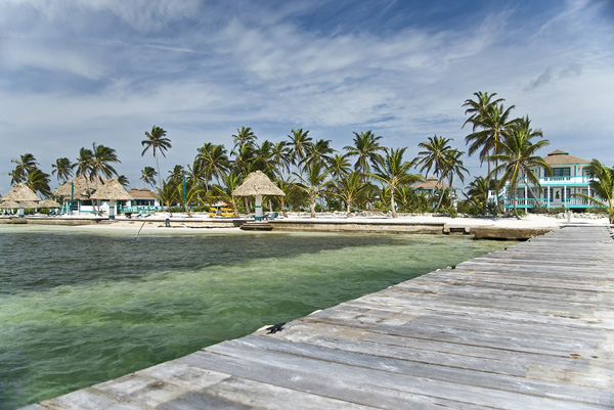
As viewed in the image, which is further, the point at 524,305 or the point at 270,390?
the point at 524,305

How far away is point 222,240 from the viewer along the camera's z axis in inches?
733

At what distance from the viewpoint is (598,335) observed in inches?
103

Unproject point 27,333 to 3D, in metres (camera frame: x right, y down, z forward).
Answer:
(-3.66, 1.69, 5.04)

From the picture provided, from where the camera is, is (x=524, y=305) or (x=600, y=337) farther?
(x=524, y=305)

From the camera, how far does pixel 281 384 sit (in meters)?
1.80

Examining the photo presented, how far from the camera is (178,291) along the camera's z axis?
24.2 feet

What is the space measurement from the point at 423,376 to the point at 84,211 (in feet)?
206

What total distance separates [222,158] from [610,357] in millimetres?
48089

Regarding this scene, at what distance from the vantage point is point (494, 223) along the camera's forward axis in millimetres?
24297

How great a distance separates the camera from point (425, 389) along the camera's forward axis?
69.2 inches

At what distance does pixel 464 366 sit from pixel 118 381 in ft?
5.76

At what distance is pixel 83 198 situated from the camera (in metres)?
47.9

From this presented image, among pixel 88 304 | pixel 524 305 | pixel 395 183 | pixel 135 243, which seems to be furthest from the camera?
pixel 395 183

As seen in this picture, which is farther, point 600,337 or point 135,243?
point 135,243

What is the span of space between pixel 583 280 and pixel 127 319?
6.17m

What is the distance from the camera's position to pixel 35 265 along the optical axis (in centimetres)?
1077

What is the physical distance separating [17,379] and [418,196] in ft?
131

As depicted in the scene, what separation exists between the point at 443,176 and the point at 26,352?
36.7 meters

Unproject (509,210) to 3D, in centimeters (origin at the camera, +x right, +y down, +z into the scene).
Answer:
(2123, 54, 4044)

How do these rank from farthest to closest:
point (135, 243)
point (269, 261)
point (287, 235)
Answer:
point (287, 235) > point (135, 243) > point (269, 261)

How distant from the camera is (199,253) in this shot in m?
13.7

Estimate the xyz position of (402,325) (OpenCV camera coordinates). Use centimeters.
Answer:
(73, 92, 292)
